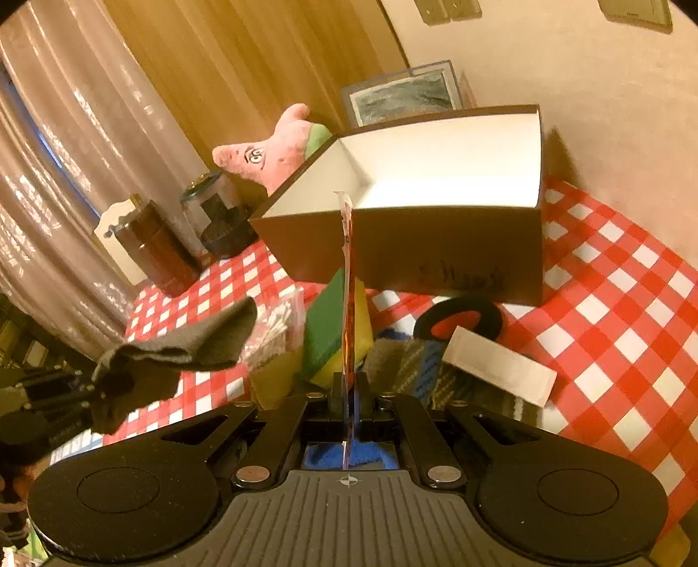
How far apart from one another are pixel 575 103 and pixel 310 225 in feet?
1.200

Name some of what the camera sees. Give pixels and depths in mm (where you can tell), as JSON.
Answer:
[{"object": "flat red-and-white printed packet", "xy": [348, 271]}, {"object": "white flat box", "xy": [497, 371], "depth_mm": 218}, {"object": "black ring", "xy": [458, 319]}, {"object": "pink plush toy", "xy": [279, 153], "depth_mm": 539}, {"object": "green-and-yellow sponge", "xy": [336, 327]}]

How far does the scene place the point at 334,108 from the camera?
612 mm

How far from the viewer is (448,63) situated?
0.427m

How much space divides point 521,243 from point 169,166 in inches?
60.45

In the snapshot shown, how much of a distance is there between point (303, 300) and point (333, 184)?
212mm

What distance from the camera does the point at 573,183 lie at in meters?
0.362

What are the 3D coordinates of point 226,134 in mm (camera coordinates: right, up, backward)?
(-253, 348, -578)

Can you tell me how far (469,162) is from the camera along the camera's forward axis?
1.435ft

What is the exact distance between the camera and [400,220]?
27.9 centimetres

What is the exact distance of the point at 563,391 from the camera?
0.716 ft

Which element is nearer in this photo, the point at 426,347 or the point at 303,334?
the point at 426,347

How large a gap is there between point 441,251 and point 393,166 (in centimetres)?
29.2

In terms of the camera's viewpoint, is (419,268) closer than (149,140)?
Yes

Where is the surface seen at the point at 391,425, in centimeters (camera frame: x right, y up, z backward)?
(1.2, -3.5, -8.7)

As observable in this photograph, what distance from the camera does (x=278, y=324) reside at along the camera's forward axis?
39.3cm

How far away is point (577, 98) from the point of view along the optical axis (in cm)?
26.4

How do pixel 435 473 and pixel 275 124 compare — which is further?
pixel 275 124
